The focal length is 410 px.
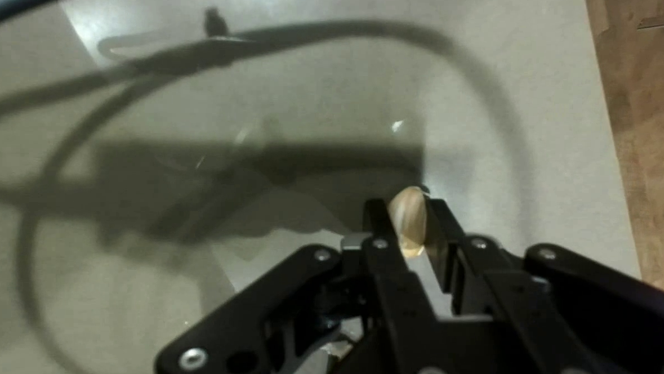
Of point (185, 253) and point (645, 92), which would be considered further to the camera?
point (645, 92)

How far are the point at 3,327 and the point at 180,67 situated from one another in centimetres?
12.3

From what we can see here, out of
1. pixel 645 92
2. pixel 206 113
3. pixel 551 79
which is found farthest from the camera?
pixel 645 92

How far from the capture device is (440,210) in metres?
0.156

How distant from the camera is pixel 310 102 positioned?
0.158 m

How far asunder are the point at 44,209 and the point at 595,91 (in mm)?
228

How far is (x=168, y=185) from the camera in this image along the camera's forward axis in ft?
0.514

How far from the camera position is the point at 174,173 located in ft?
0.511

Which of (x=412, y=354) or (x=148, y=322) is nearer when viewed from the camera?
(x=412, y=354)

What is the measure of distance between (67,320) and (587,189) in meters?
0.232

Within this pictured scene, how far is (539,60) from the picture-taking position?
0.557ft

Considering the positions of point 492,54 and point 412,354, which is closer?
point 412,354

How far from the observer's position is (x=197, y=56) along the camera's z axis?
0.147 meters

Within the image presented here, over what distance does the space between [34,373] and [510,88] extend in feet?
0.747

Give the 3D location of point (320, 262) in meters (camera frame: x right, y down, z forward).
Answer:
(-0.003, 0.021, 0.116)

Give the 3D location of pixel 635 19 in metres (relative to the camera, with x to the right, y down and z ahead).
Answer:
(0.868, -0.478, 1.168)

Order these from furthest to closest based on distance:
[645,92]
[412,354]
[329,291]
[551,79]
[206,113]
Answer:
[645,92], [551,79], [206,113], [329,291], [412,354]

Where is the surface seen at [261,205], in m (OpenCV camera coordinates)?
(-0.028, 0.007, 0.165)

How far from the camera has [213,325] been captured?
0.092 m

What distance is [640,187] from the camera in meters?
1.344

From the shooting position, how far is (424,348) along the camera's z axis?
0.249ft

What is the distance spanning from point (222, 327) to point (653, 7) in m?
1.529

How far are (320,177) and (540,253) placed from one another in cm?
8.4
